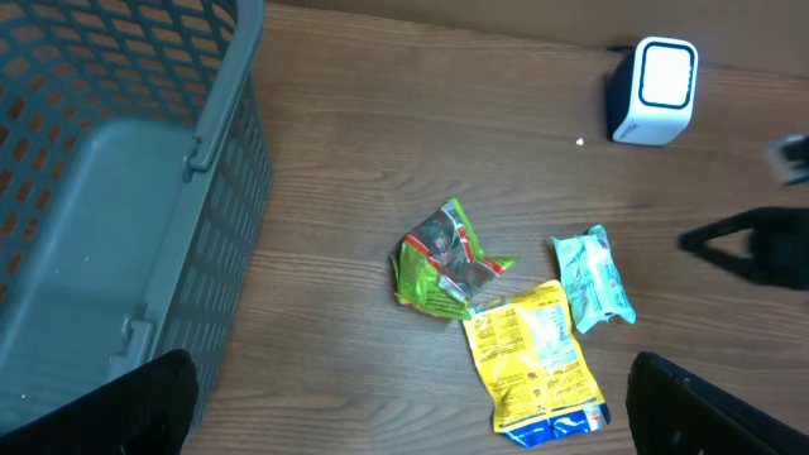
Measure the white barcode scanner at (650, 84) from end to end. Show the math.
Real size ~ 14.3 cm
Edges: (643, 145), (657, 37)
Size in pixels = sqrt((657 - 643)**2 + (145 - 37)**2) = 109 px
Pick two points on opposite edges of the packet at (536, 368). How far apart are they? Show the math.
Real size ~ 12.5 cm
Edges: (485, 387), (580, 353)
Size in pixels = sqrt((580 - 485)**2 + (387 - 353)**2) = 101 px
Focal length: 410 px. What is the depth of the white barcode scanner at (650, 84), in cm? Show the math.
Depth = focal length * real size / size in pixels = 410 * 14.3 / 109 = 53.8 cm
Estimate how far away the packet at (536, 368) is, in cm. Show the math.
Depth = focal length * real size / size in pixels = 410 * 12.5 / 101 = 50.7 cm
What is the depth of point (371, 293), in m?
0.505
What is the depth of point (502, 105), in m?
0.599
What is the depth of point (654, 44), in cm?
54.2
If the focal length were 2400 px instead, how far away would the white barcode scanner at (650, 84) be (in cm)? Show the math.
Depth = focal length * real size / size in pixels = 2400 * 14.3 / 109 = 314.9 cm
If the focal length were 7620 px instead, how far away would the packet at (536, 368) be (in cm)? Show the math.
Depth = focal length * real size / size in pixels = 7620 * 12.5 / 101 = 943.1 cm
